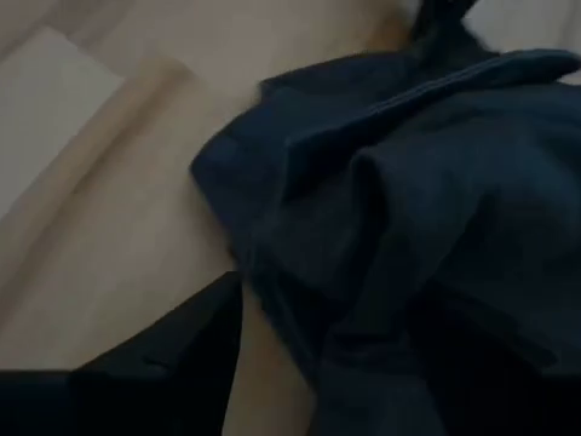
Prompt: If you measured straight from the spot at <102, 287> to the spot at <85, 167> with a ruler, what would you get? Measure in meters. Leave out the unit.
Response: 0.054

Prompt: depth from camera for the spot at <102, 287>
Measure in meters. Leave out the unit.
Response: 0.168

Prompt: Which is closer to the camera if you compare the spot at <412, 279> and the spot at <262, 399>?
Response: spot at <412, 279>

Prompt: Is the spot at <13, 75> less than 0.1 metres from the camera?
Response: no

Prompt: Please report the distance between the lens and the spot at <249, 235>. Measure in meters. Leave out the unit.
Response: 0.181

